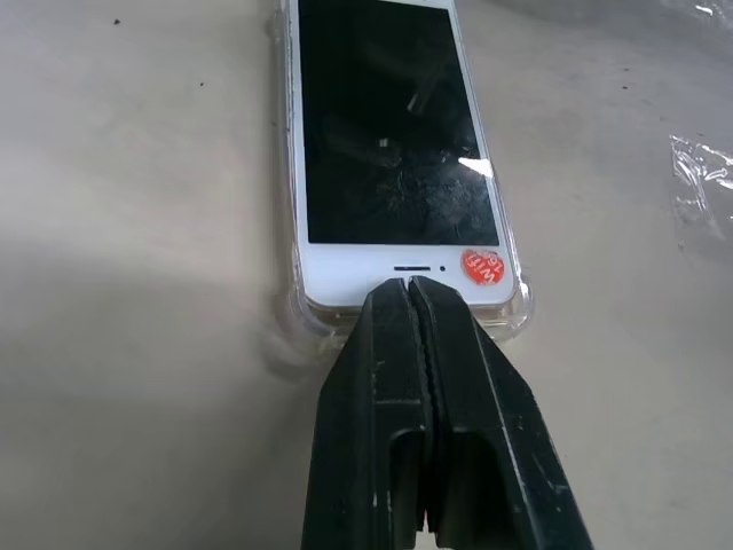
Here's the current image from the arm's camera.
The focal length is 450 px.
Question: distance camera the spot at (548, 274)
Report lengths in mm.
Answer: about 122 millimeters

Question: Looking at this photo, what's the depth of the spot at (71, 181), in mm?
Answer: about 107 millimeters

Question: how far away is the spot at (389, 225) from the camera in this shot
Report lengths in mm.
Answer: about 113 millimeters

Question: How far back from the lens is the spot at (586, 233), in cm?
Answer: about 13.2 centimeters

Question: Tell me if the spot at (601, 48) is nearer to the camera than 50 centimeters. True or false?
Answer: true

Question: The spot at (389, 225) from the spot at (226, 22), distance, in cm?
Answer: about 9.0 centimeters

